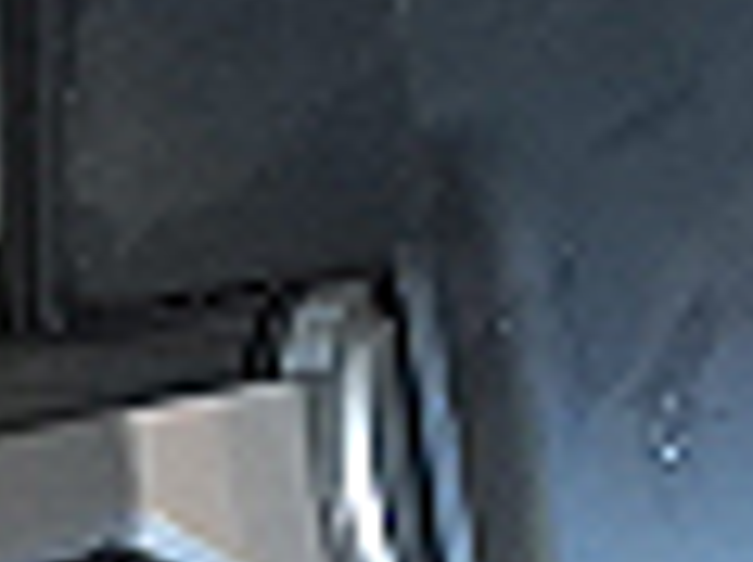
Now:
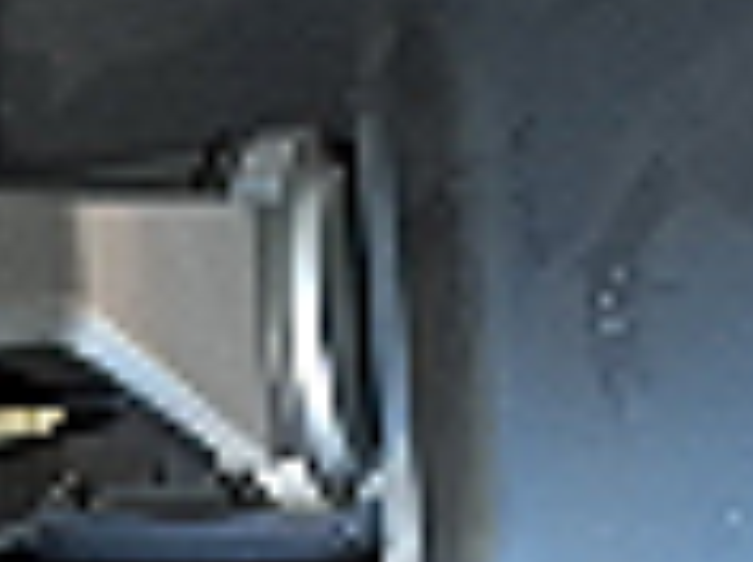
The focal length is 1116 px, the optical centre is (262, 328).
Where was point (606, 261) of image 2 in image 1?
[657, 391]
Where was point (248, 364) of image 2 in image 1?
[309, 536]
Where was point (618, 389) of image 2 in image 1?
[681, 516]
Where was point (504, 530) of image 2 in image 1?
out of view
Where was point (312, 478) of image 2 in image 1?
out of view
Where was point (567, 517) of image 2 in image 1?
out of view
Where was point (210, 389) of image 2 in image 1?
out of view
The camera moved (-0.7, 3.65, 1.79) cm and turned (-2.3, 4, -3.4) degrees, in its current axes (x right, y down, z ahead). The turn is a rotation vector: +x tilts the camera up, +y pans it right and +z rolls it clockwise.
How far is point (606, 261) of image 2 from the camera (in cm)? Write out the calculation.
In image 1: (657, 391)
Lens distortion: small
Corrected for the turn = (657, 391) rotated by (2.3, -4, 3.4) degrees = (568, 366)
Parallax in y = 366 − 261 = 105 px
Pixels from centre = 366 − 328 = 38 px
Depth = (focal length × move down − pixels from centre × move ahead) ÷ parallax = (1116 × 3.65 − 38 × 1.79) ÷ 105 = (4073.4 − 68.02) ÷ 105 = 4005.38 ÷ 105 = 38.1 cm
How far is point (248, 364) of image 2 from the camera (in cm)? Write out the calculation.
In image 1: (309, 536)
Lens distortion: small
Corrected for the turn = (309, 536) rotated by (2.3, -4, 3.4) degrees = (220, 490)
Parallax in y = 490 − 364 = 126 px
Pixels from centre = 490 − 328 = 162 px
Depth = (focal length × move down − pixels from centre × move ahead) ÷ parallax = (1116 × 3.65 − 162 × 1.79) ÷ 126 = (4073.4 − 289.98) ÷ 126 = 3783.42 ÷ 126 = 30.0 cm
